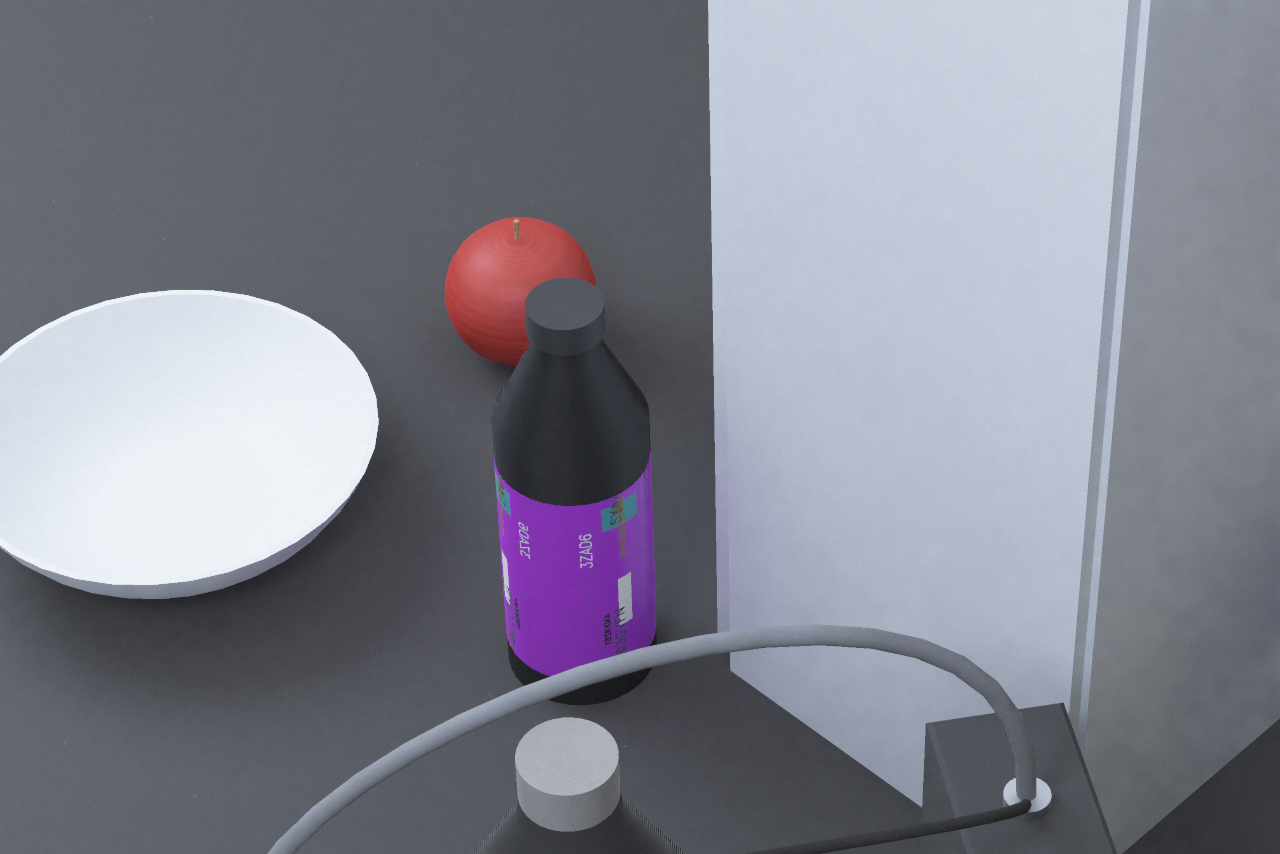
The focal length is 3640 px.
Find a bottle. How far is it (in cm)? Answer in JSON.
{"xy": [574, 497], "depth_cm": 140.3}
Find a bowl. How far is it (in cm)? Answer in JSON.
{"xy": [177, 441], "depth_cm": 159.8}
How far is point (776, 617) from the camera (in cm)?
144.8
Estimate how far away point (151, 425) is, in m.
1.60
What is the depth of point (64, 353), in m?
1.60
